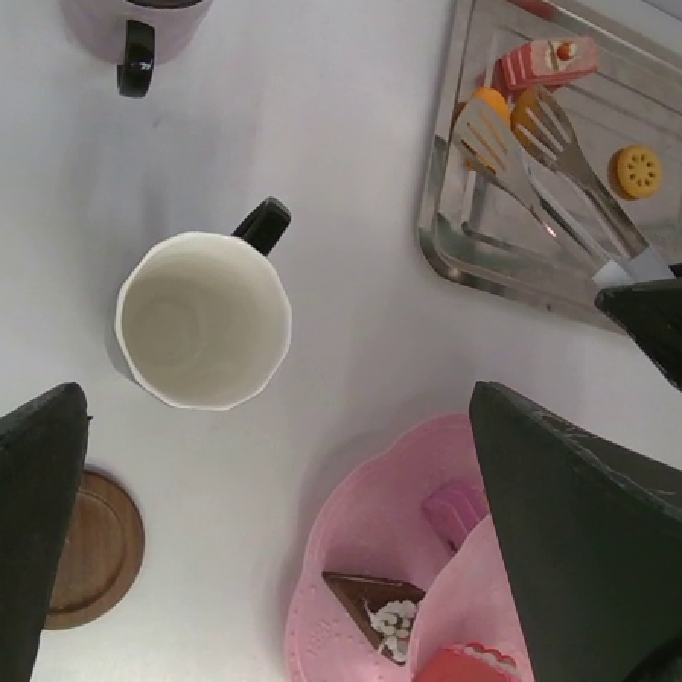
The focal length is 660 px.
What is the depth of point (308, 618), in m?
0.418
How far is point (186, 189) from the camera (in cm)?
42.0
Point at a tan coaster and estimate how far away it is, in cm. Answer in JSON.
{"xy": [101, 559], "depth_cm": 38.2}
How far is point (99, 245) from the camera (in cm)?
39.8
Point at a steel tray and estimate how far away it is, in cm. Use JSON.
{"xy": [652, 102], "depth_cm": 57.1}
